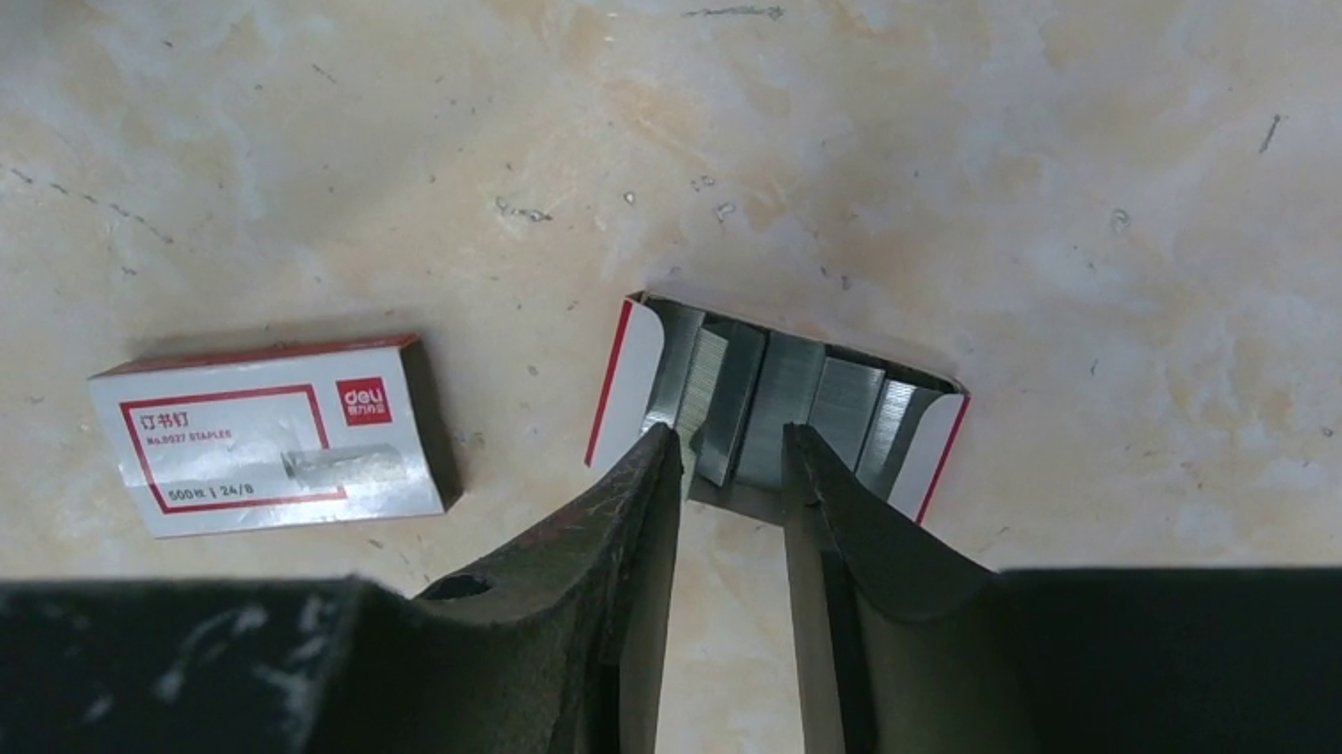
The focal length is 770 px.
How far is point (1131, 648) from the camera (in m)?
0.032
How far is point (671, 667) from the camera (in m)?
0.189
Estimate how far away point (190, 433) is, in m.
0.160
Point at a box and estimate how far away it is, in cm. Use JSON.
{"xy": [279, 435], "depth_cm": 15.9}
